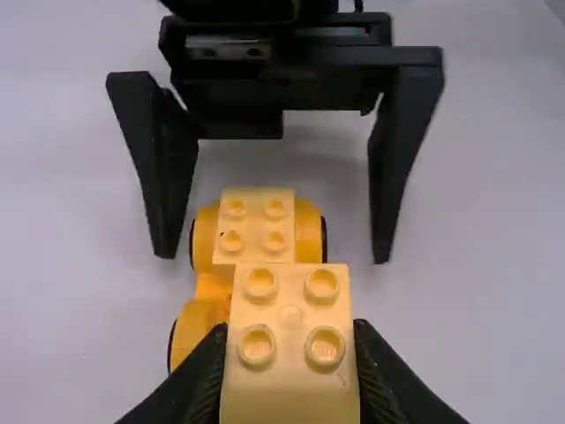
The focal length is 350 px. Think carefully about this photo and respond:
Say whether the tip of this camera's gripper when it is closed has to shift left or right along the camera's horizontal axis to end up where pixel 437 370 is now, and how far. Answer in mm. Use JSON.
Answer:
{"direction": "right", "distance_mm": 62}

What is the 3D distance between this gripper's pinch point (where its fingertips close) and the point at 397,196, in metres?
0.076

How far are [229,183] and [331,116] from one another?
9.2 cm

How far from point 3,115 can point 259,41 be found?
21.5 cm

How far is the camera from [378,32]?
14.0 centimetres

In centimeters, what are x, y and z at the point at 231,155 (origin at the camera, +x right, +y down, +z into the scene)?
(-3.7, -3.8, 22.0)

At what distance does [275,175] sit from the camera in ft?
0.692

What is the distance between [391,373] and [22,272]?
185 millimetres

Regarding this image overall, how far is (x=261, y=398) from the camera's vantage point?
0.077m

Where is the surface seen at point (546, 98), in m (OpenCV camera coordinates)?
(0.197, -0.090, 0.262)

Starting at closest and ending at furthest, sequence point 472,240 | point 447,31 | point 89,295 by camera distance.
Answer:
point 89,295, point 472,240, point 447,31

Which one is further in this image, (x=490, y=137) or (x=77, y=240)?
(x=490, y=137)

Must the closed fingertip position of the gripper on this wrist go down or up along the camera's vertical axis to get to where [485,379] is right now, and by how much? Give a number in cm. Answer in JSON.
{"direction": "down", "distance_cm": 3.5}

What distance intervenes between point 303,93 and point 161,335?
0.419 feet

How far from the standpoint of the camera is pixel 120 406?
5.35 inches

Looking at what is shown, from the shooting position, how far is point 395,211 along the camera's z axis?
14.3cm

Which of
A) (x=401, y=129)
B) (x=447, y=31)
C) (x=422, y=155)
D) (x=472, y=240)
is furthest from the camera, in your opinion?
(x=447, y=31)

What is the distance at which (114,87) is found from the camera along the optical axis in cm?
13.9

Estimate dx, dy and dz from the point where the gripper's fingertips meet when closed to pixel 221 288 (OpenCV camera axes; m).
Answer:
(-0.028, -0.005, 0.044)

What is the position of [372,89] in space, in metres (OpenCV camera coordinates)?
(0.037, -0.057, 0.154)

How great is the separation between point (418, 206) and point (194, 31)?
0.478ft

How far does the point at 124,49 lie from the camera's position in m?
0.298

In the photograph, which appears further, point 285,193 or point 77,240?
point 77,240

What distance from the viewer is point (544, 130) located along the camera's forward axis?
24.0 centimetres

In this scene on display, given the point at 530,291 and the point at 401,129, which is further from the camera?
the point at 530,291

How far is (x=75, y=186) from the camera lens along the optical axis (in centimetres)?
20.4

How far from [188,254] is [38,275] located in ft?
0.242
